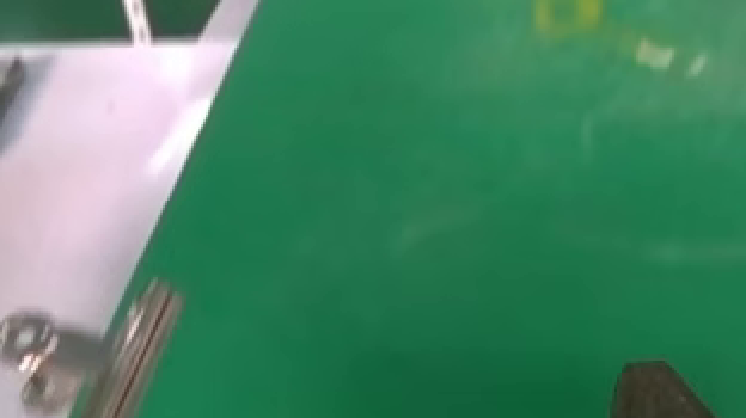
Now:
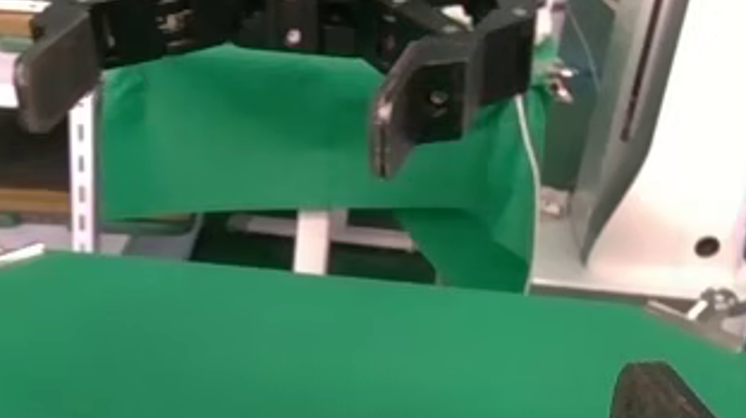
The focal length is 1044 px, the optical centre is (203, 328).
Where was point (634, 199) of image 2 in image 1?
out of view
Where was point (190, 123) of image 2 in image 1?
out of view
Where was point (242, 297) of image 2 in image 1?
out of view
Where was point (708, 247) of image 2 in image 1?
out of view
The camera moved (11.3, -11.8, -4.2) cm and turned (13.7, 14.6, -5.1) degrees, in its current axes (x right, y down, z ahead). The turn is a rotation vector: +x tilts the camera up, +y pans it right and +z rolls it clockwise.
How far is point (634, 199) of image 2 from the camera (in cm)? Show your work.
Match in image 1: out of view, so can't triangulate
Depth by eye ≈ 174.6 cm
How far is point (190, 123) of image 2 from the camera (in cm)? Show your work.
Match in image 1: out of view, so can't triangulate
Depth by eye ≈ 136.9 cm
